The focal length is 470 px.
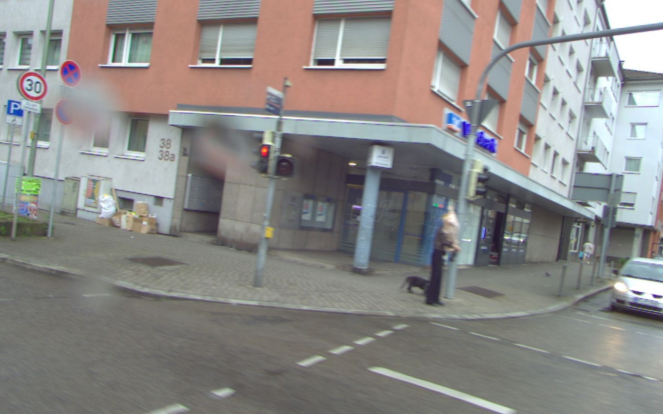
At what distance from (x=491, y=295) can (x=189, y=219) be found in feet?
30.1

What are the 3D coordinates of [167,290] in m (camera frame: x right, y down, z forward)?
(-2.98, 1.47, 8.52)

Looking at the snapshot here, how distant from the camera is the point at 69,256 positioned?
9.87 meters

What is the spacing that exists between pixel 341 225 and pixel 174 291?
8.01 m

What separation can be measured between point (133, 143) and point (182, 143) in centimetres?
275

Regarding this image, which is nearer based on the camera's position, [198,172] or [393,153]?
[393,153]

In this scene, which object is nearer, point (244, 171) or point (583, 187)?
point (244, 171)

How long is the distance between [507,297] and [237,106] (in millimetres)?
9038

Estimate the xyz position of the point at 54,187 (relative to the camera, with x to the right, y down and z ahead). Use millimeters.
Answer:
(-9969, -671, 16940)

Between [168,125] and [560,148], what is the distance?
21.1m

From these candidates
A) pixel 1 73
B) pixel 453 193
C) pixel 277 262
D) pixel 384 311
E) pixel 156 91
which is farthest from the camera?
pixel 1 73

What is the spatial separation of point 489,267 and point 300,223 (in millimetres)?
9334

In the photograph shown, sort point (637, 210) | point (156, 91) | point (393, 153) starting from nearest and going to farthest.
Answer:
point (393, 153) → point (156, 91) → point (637, 210)

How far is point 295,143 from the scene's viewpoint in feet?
43.2

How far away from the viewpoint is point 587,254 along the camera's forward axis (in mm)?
34351

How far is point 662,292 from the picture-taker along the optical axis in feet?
40.6

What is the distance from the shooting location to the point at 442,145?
433 inches

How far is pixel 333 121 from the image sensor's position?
39.0 feet

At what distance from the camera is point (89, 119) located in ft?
54.0

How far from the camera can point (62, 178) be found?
54.7ft

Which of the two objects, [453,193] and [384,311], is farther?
[453,193]

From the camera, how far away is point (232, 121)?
1287cm

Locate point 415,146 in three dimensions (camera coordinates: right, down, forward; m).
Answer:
(1.88, -1.32, 10.66)
